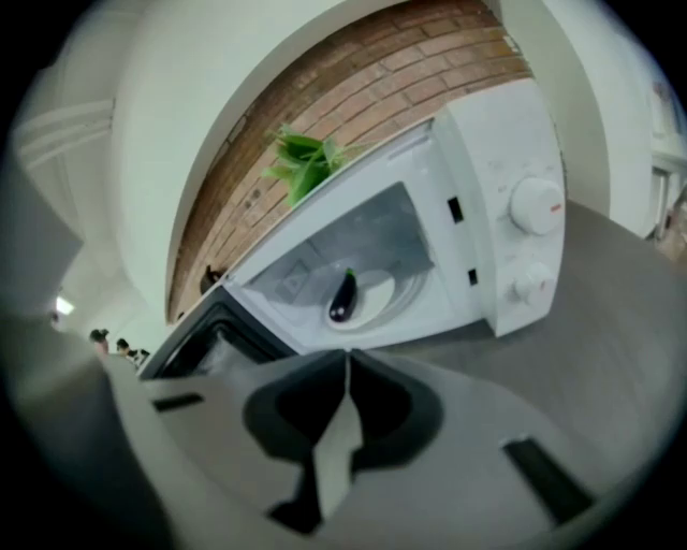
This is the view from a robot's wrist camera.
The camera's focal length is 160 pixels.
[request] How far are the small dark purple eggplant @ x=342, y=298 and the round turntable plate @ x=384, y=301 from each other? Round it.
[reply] The round turntable plate @ x=384, y=301 lies at a distance from the small dark purple eggplant @ x=342, y=298 of about 8 centimetres.
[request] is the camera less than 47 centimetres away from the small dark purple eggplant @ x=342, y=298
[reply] yep
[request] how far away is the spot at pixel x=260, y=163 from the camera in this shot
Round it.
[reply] Measured from the camera, the spot at pixel x=260, y=163 is 47 centimetres away.
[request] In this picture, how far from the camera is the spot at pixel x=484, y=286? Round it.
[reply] The distance from the camera to the spot at pixel x=484, y=286 is 14 centimetres.
